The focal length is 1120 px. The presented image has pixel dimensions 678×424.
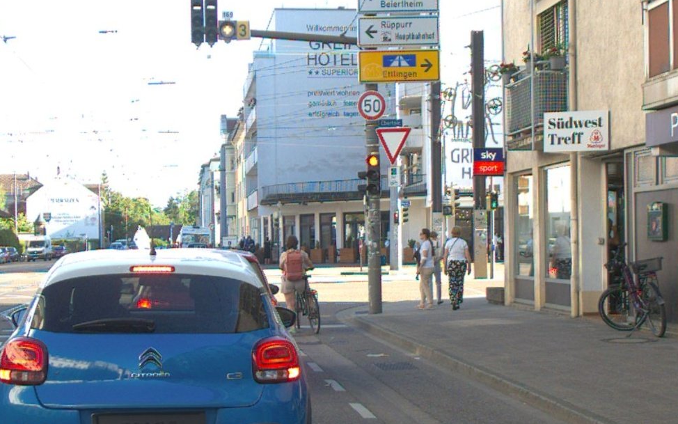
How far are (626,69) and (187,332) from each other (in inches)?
514

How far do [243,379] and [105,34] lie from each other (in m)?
18.5

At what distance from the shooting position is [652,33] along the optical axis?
1501 cm

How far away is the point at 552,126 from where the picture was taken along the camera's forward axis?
714 inches

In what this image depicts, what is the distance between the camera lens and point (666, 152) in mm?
15093

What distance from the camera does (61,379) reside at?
5.50 m

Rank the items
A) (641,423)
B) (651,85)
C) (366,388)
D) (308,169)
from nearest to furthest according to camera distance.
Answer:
(641,423) → (366,388) → (651,85) → (308,169)

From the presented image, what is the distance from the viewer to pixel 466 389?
11862 millimetres

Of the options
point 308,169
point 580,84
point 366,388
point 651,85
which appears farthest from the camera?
point 308,169

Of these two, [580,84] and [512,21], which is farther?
[512,21]

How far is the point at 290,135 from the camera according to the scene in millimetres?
74084

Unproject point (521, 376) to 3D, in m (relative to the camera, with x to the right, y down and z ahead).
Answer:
(1.90, 1.65, 11.89)

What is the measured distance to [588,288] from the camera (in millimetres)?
19181

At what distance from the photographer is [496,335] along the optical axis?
16.5 m

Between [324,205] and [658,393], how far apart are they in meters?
61.9

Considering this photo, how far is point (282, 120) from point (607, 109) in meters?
56.9

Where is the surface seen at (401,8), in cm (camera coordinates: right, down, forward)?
(128, -402, 2348)

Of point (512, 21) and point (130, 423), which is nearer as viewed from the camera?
point (130, 423)

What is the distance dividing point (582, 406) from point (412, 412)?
5.42 ft

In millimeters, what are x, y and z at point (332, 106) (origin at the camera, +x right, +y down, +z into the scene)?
(-455, -6606, 74626)

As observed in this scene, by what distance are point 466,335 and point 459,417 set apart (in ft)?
21.8

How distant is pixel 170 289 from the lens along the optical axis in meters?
5.69

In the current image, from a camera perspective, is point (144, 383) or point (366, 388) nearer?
point (144, 383)
